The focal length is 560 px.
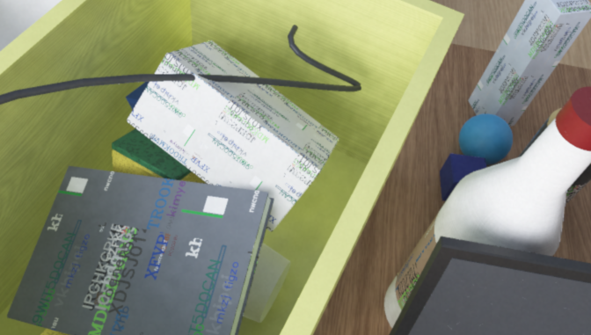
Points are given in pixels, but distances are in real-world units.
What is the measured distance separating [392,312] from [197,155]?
0.781 feet

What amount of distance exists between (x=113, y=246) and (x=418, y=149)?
36.7 cm

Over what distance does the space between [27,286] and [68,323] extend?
50mm

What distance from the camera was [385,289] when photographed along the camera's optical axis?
1.789ft

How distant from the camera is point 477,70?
0.725 meters

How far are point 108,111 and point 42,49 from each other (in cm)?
12.2

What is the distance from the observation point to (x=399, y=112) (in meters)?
0.378

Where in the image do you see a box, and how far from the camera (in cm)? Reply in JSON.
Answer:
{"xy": [531, 48], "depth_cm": 56.7}

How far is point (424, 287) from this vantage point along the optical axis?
14.07 inches

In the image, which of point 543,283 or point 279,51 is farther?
point 279,51

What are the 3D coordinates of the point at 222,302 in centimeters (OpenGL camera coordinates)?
(-4.7, -8.7, -36.6)

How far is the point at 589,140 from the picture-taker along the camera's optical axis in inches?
11.35

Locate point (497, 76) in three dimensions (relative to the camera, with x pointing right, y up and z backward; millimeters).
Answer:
(225, 101, -629)

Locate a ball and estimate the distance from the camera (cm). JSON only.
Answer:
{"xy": [486, 138], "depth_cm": 59.9}

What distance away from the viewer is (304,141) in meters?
0.410

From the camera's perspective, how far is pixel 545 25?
0.542 m

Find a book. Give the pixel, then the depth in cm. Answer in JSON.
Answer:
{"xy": [146, 265], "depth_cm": 39.4}

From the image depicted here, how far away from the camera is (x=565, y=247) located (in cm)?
59.5
